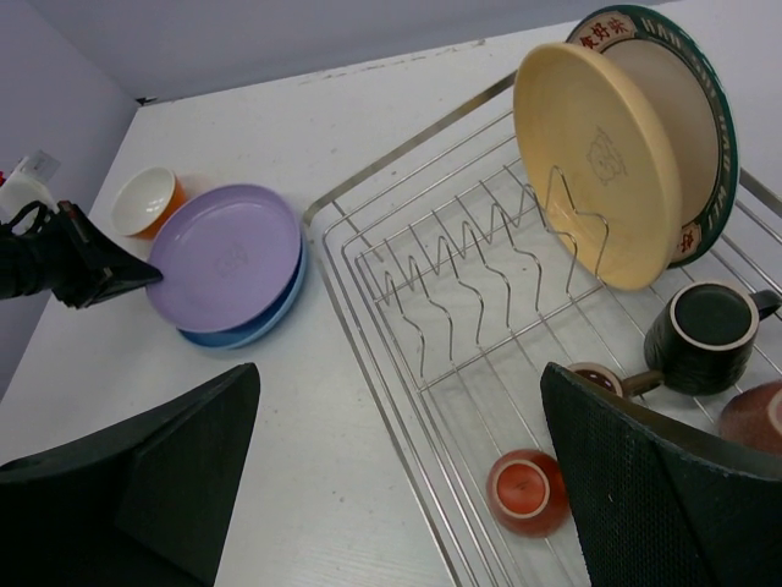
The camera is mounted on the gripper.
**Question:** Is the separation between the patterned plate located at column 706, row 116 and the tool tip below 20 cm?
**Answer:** nope

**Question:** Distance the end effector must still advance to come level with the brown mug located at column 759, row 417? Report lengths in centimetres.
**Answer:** 4.2 cm

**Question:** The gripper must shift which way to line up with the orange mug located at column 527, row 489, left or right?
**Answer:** right

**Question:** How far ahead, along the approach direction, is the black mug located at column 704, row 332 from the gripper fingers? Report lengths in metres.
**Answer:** 0.096 m

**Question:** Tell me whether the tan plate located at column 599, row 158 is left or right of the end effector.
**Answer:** right

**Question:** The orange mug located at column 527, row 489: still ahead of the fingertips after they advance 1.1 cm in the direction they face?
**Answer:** yep

